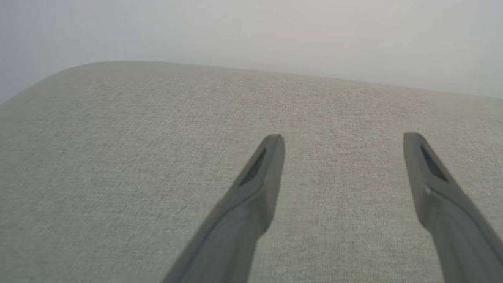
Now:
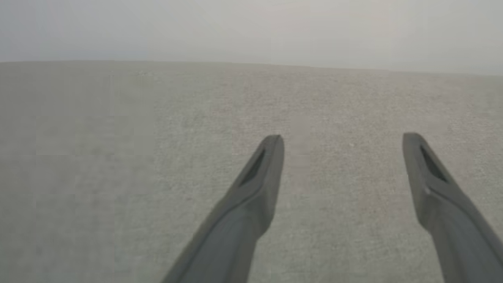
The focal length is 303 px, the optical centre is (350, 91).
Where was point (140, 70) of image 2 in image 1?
[247, 76]
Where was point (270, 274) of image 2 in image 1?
[370, 249]
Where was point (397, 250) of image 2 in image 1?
hidden
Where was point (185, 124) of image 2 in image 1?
[291, 124]
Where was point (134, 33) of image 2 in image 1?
[231, 43]
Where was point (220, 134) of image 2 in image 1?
[319, 135]
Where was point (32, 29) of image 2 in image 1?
[151, 34]
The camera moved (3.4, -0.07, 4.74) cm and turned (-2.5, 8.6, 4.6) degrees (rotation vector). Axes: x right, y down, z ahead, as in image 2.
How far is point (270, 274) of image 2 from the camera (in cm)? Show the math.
Same point in image 1: (370, 249)
Lens distortion: small
Without the rotation = (370, 249) rotated by (2.5, -8.6, -4.6) degrees = (336, 232)
Shift in x = 336 - 270 = 66 px
Pixels from centre = 336 - 350 = -14 px
Depth = (focal length * move right - pixels from centre * move ahead) / shift = (303 * 3.4 - (-14) * 4.74) / 66 = (1030.2 - (-66.36)) / 66 = 1096.56 / 66 = 16.6 cm
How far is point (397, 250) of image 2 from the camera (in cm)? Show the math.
Same point in image 1: hidden, so can't triangulate
Estimated depth ~ 18.1 cm
